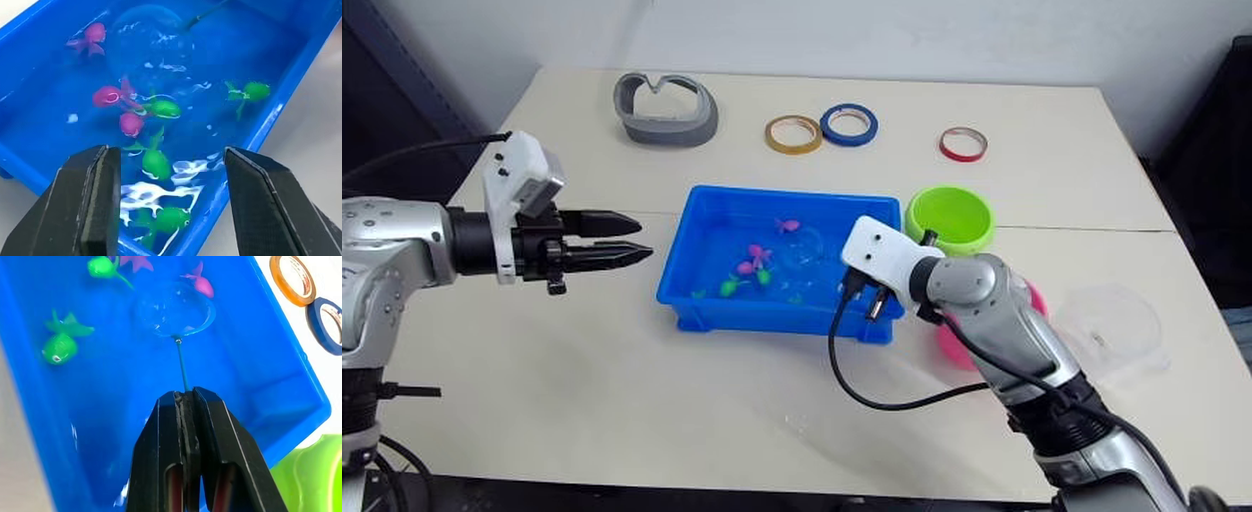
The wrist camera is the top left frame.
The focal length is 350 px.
The segment joining the fish at (166, 109) and point (31, 242) has a length of twenty-three centimetres.
The fish at (166, 109) appears at a camera distance of twenty-nine centimetres.
From the lens, point (337, 242) is about six centimetres away.
